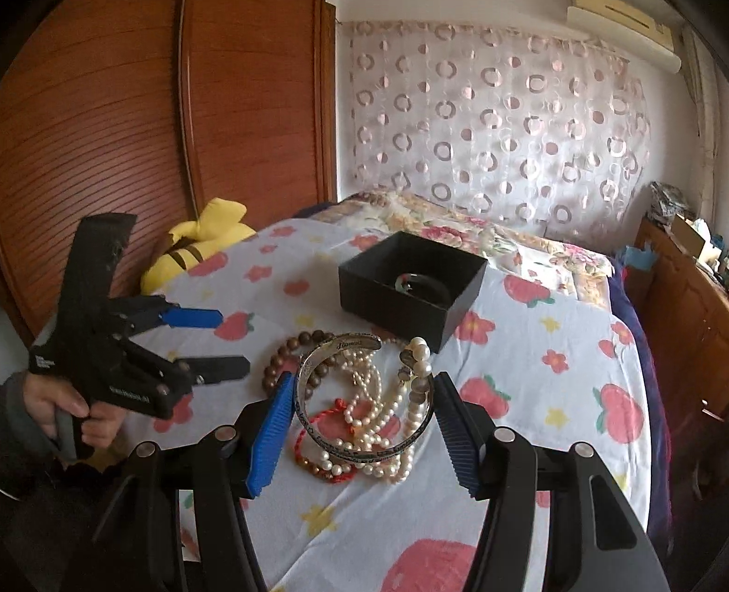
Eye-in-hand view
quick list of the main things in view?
bed, black box, bracelets, pearl strands, yellow plush, wardrobe, curtain, air conditioner, grippers, a hand
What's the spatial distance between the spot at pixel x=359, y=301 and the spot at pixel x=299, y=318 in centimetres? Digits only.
7.5
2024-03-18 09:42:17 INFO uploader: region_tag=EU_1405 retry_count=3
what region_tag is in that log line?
The region_tag is EU_1405.
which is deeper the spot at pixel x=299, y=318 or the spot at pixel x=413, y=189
spot at pixel x=413, y=189
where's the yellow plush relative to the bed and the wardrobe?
It's on the far left side of the bed, next to the wooden wardrobe.
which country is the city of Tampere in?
Finland
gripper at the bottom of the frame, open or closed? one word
Open
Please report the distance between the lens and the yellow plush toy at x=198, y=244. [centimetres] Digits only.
69.4
